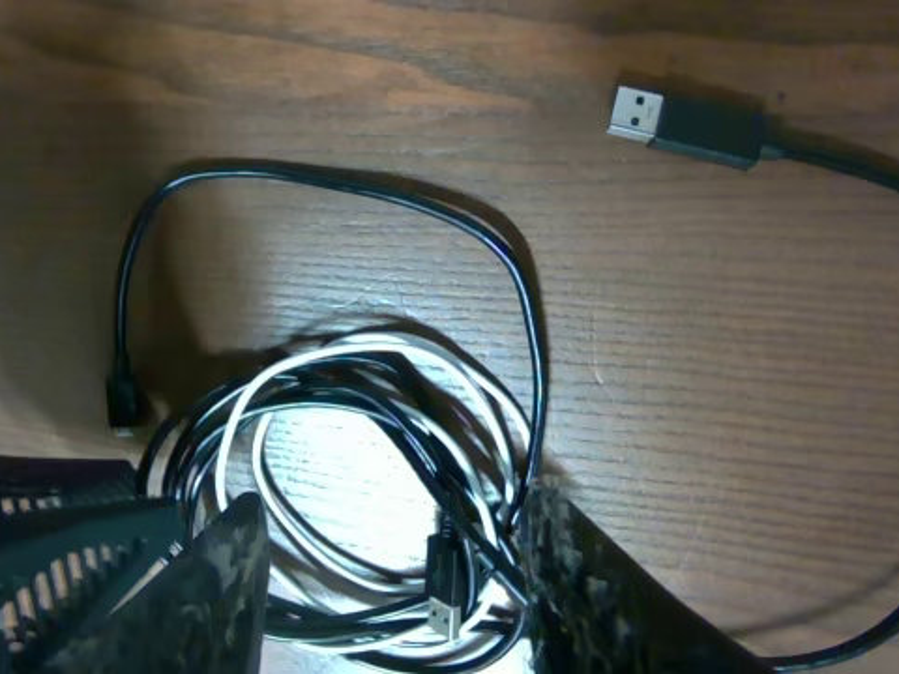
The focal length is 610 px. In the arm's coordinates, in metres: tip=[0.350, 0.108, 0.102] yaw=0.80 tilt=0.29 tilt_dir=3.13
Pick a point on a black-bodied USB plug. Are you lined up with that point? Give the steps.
Black-bodied USB plug: pixel (707, 130)
Where the gripper would land: (450, 369)
Error right in the image ≈ 0.068 m
Error up in the image ≈ 0.073 m
Image right, in the arm's axes = (cos(yaw), sin(yaw)) = (cos(0.80), sin(0.80)) = (0.697, 0.717)
Image up, in the arm's axes = (-sin(yaw), cos(yaw)) = (-0.717, 0.697)
Move = error right × image right + error up × image up = 0.068 × (0.697, 0.717) + 0.073 × (-0.717, 0.697) = (-0.005, 0.100) m
New position = tip + move = (0.350, 0.108) + (-0.005, 0.100) = (0.345, 0.208) m
Distance to move = √((-0.005)² + 0.100²) = 0.100 m
Lined up (within 0.02 m)? 0.100 ≥ 0.02, so no
